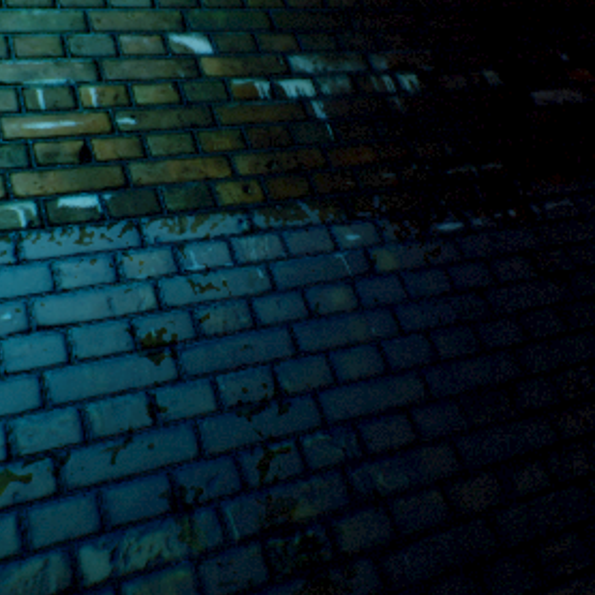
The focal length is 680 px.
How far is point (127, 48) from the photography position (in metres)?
1.99

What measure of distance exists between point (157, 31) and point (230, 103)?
33cm

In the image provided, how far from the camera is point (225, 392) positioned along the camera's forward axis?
1643 mm

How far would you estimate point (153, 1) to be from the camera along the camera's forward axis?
209cm

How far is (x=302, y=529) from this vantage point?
1560 mm

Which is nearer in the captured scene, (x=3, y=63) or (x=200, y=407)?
(x=200, y=407)

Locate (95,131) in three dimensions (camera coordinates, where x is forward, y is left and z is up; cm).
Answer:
(184, 57, 47)

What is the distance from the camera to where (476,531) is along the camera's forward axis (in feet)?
5.58

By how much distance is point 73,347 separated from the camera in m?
1.56

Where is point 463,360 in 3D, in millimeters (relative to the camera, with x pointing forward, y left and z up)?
(1925, -437, -161)

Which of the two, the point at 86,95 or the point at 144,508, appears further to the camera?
the point at 86,95

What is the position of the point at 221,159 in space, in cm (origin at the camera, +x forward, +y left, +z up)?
(195, 23, 41)

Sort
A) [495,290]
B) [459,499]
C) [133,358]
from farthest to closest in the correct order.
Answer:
[495,290] → [459,499] → [133,358]

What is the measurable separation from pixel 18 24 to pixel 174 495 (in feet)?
4.58

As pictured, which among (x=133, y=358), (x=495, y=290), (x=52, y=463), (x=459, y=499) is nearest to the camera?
(x=52, y=463)

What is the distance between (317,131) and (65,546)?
1372 millimetres

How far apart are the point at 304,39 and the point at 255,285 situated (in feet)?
3.21

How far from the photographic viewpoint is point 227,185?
192 centimetres

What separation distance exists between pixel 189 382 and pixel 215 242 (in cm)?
40

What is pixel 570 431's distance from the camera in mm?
1933

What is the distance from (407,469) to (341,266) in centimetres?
56

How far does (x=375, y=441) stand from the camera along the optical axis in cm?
172
